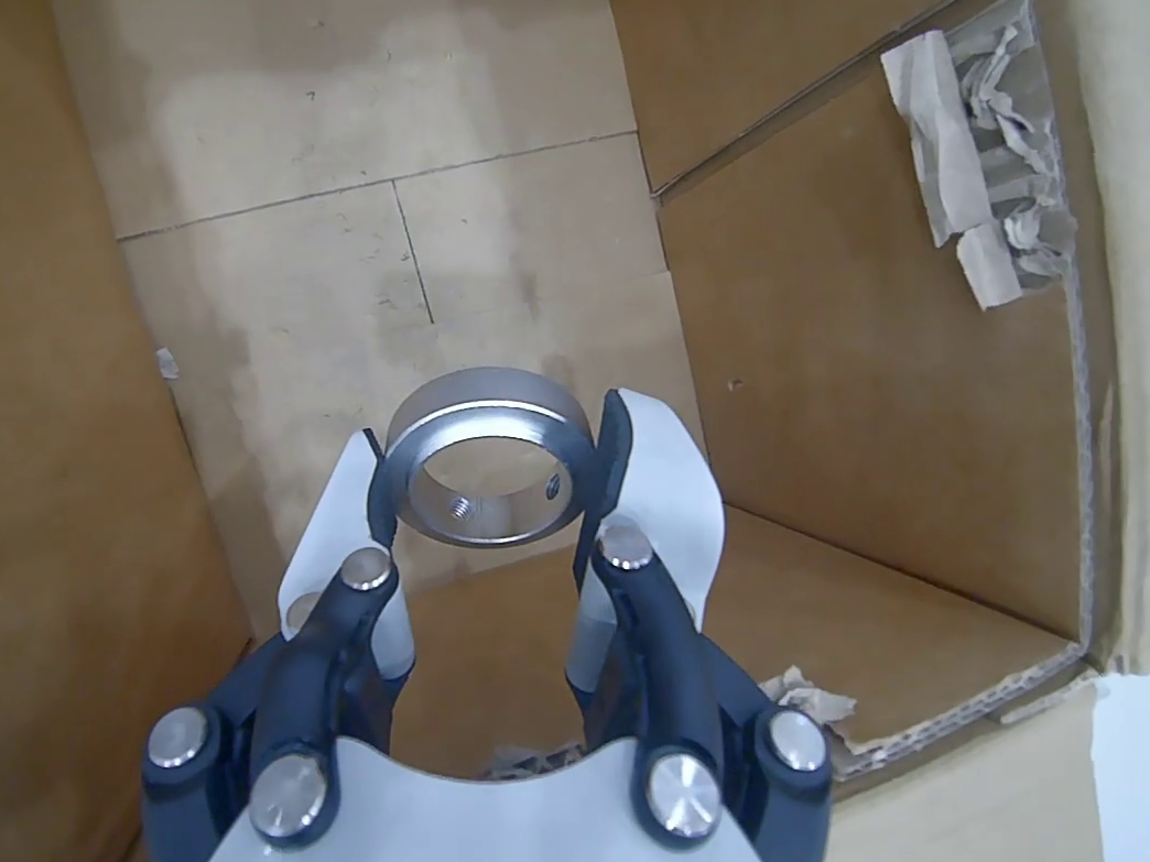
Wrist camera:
Question: Planning a pinch grasp: is the shiny round metal flange at (x=475, y=402) narrower than the 0.8 inches finger gap?
[A] No
[B] Yes
Answer: A

